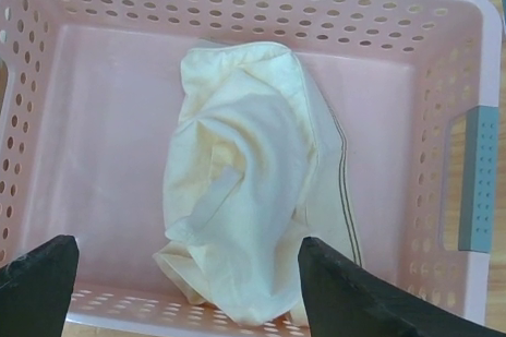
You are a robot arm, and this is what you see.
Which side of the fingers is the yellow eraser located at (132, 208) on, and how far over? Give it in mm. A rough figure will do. I don't see a yellow eraser.
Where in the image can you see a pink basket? (228, 10)
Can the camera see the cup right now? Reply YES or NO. NO
